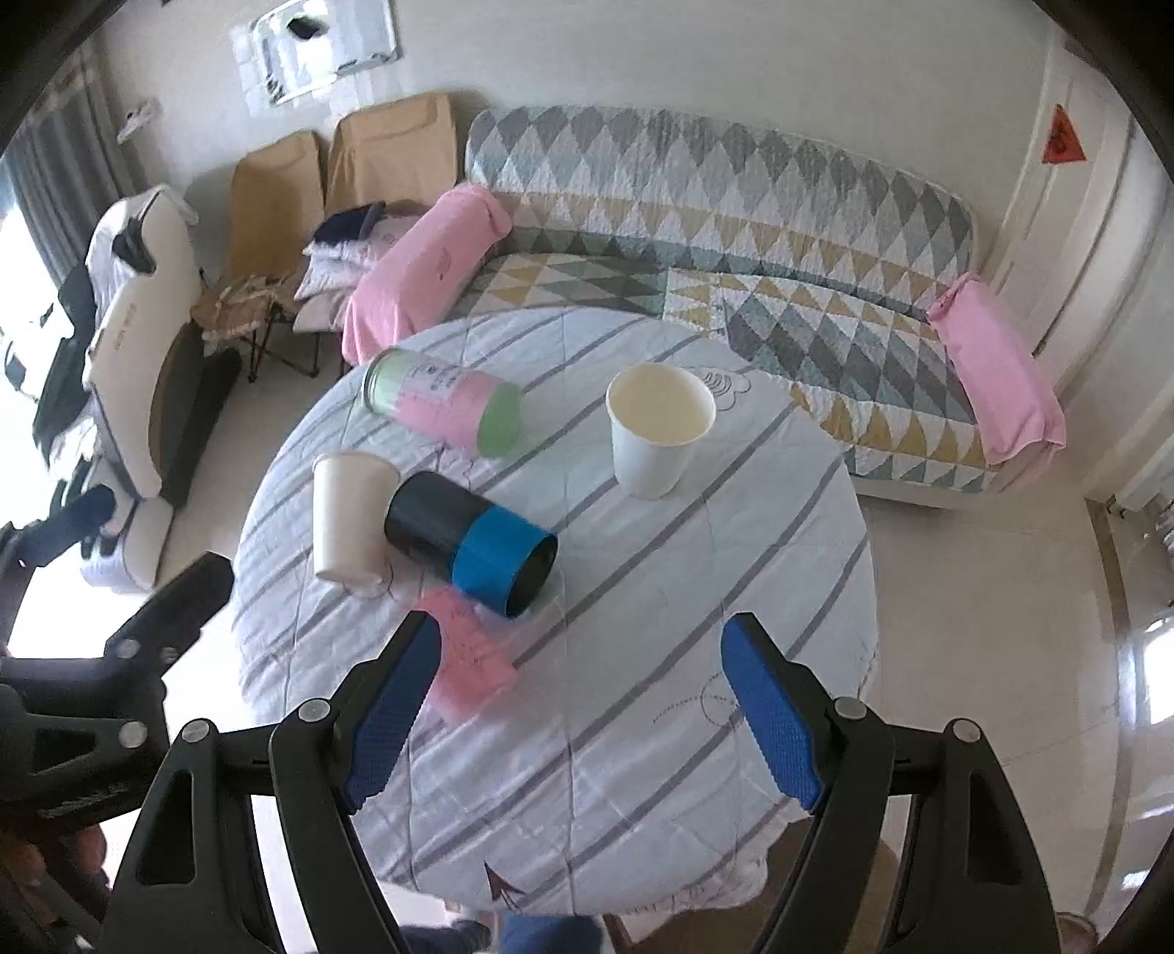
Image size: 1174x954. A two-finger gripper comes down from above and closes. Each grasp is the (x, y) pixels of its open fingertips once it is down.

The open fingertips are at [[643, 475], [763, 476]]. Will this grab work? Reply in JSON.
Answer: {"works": false, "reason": "finger_hits_object"}

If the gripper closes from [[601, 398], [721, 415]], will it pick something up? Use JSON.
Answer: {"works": true}

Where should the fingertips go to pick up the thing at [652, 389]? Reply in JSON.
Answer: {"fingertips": [[594, 423], [718, 445]]}

